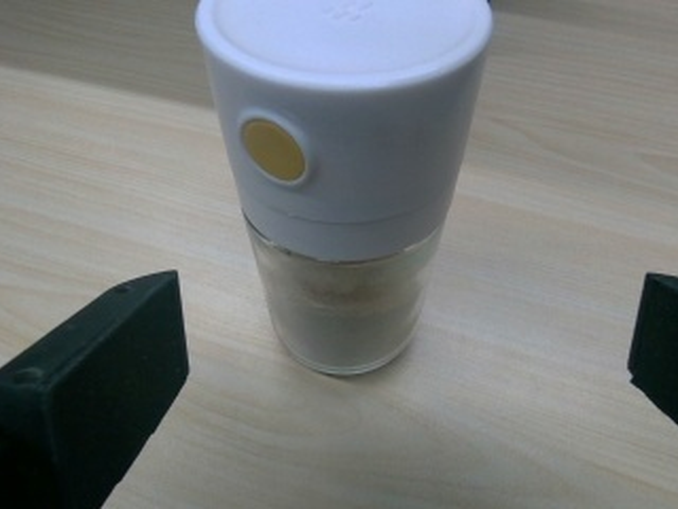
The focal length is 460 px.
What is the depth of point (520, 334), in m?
0.234
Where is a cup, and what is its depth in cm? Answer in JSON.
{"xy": [344, 77], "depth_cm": 9.4}
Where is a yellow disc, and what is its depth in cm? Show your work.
Location: (272, 147)
Edge pixels: (247, 123), (299, 176)
Size in the image = √((299 - 247)² + (176 - 123)²) = 74 px
Actual size ≈ 1.7 cm
Depth = focal length · actual size / size in the image = 460 · 1.7 / 74 = 10.6 cm
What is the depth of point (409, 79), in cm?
9.5
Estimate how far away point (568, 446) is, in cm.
20.1
